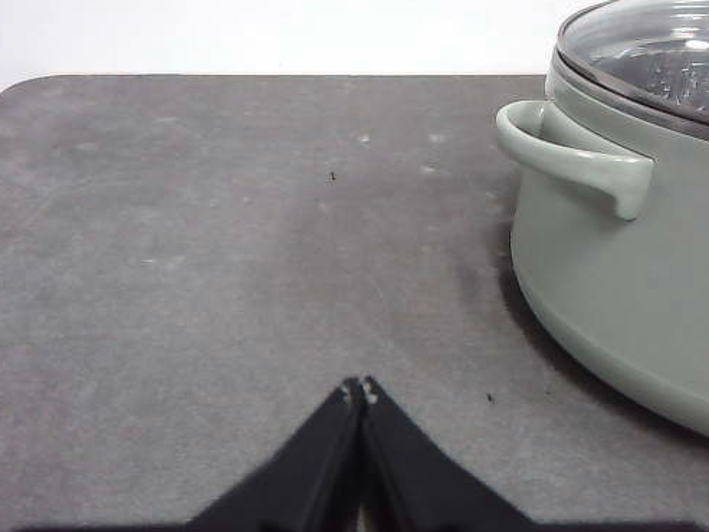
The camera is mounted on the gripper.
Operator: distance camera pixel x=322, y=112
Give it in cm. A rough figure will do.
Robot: 64 centimetres.
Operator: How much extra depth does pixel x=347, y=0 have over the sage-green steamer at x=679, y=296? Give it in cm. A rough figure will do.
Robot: 48 centimetres.
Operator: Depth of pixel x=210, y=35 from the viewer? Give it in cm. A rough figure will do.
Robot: 73 centimetres.
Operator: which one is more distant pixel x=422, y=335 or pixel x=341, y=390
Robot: Pixel x=422, y=335.
